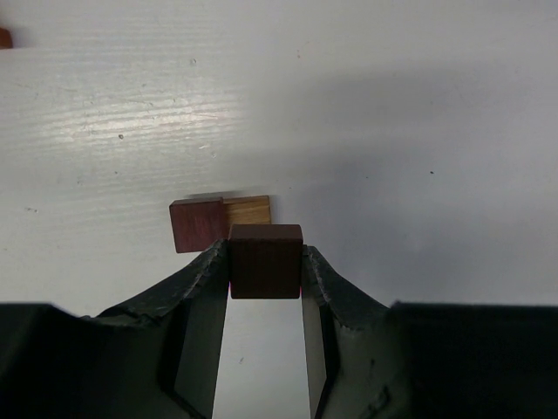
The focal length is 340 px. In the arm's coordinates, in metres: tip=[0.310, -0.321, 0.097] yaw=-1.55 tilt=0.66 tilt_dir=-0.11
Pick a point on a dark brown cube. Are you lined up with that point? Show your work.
Dark brown cube: pixel (264, 250)
Spot straight below the gripper: (265, 251)
Offset right in the image ≈ -0.001 m
Offset up in the image ≈ 0.004 m
Image right, in the arm's axes = (cos(yaw), sin(yaw)) = (cos(-1.55), sin(-1.55)) = (0.021, -1.000)
Image up, in the arm's axes = (-sin(yaw), cos(yaw)) = (1.000, 0.021)
Move = offset right × image right + offset up × image up = -0.001 × (0.021, -1.000) + 0.004 × (1.000, 0.021) = (0.004, 0.001) m
Goal = tip + move = (0.310, -0.321) + (0.004, 0.001) = (0.314, -0.320) m
Distance to move = √(0.004² + 0.001²) = 0.004 m
Lined up (within 0.02 m)? 0.004 < 0.02, so yes
